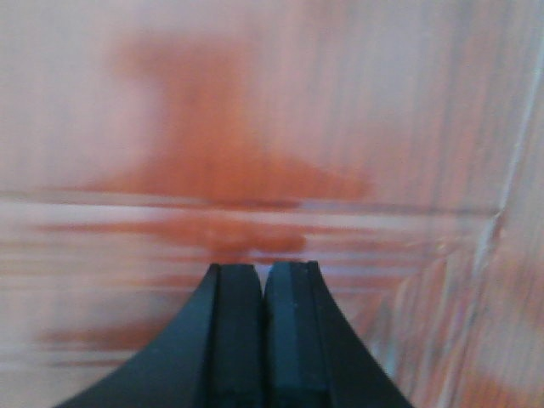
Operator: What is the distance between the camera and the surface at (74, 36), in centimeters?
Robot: 10.8 centimeters.
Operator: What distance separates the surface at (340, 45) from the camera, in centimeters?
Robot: 11.7 centimeters.
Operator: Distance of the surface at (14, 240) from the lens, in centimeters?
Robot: 11.8 centimeters.
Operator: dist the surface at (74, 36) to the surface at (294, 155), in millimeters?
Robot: 66 millimeters.
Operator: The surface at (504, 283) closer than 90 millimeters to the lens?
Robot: Nope.
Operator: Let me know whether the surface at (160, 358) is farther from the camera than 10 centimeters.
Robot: Nope.
